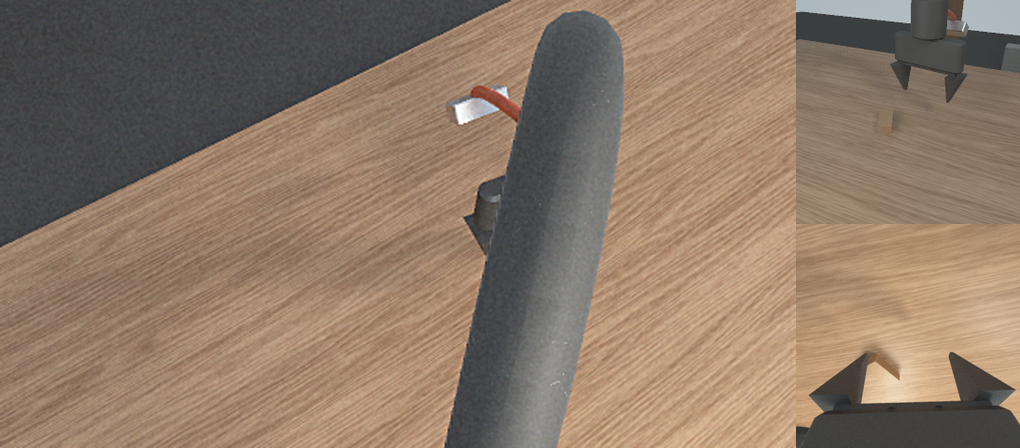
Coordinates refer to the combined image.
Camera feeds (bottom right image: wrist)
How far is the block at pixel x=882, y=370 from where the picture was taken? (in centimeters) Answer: 19.8 centimeters from the camera.
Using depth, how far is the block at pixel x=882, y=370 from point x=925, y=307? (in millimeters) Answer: My estimate is 122 millimeters.
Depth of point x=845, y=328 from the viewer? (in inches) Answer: Roughly 6.5 inches from the viewpoint.
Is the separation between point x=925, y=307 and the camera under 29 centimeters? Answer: Yes.
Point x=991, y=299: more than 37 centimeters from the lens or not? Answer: No.
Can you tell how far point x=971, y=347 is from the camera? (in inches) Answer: Its depth is about 8.1 inches.
